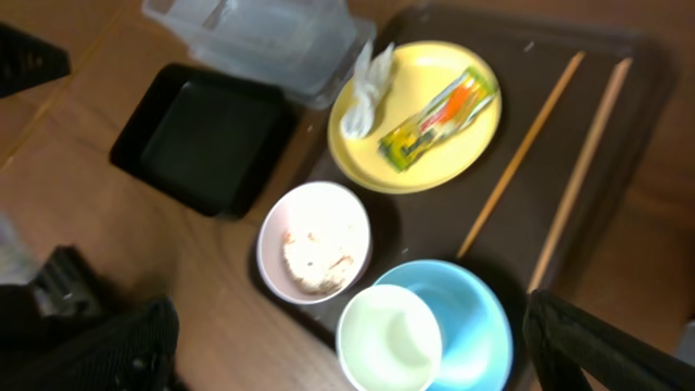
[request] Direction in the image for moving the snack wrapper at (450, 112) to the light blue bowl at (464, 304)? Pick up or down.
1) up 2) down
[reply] 2) down
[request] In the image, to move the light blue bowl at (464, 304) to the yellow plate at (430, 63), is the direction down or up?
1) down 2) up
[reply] 2) up
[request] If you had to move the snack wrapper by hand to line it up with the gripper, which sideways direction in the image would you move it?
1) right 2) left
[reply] 2) left
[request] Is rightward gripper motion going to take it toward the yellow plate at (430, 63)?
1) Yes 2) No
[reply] 1) Yes
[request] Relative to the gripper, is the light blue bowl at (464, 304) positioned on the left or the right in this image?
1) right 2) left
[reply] 1) right
